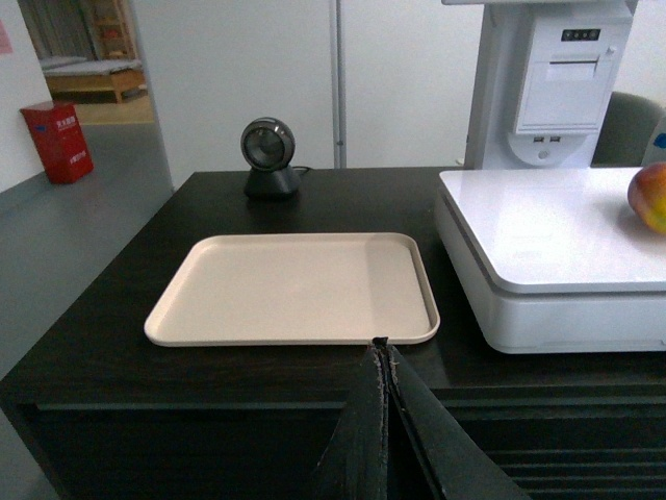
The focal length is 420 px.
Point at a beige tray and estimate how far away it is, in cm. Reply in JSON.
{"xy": [257, 289], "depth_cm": 50.1}
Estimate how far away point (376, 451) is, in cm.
6.7
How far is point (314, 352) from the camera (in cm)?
41.0
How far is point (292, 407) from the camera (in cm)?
36.7
